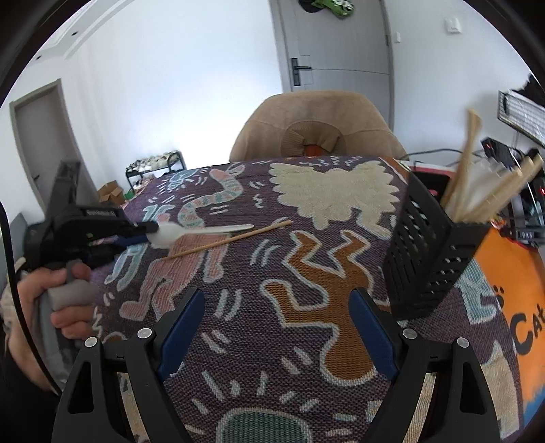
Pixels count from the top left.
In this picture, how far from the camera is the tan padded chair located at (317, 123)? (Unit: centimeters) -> About 59.4 cm.
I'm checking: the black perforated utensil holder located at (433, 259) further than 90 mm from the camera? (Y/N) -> Y
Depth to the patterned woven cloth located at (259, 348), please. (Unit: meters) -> Roughly 0.173 m from the viewpoint.
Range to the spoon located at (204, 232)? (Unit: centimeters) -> Close to 31.3 cm.
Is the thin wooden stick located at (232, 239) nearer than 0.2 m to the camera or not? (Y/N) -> N
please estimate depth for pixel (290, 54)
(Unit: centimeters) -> Somewhere near 111.3 cm.
